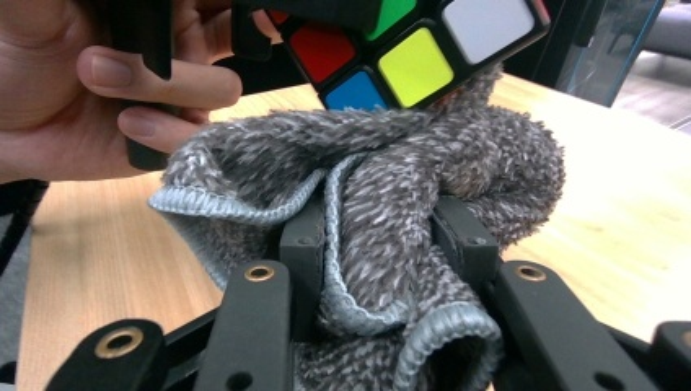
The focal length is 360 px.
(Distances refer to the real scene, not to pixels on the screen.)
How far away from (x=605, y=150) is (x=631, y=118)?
0.368 feet

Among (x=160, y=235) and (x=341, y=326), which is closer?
(x=341, y=326)

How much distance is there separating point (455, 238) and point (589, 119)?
44.2cm

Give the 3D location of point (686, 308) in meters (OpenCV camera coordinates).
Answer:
(0.200, 0.066, 0.206)

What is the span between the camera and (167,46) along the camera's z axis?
0.359ft

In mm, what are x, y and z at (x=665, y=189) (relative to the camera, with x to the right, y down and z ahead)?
(277, -5, 303)

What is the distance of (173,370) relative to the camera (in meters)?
0.061

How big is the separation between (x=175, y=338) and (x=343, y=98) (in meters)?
0.063

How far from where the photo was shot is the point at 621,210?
0.913ft

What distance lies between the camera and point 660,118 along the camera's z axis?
1.980 m

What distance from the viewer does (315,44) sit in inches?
3.82

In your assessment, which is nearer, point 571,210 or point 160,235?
point 160,235

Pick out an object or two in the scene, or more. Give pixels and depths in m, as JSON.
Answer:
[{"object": "cloth", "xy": [375, 196], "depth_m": 0.080}]

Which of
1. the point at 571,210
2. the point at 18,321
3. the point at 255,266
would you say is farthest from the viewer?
the point at 571,210

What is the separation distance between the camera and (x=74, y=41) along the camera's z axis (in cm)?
13.0

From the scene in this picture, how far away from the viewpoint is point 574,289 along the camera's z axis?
0.705 ft

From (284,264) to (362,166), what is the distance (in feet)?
0.099

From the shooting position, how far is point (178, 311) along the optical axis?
198 mm
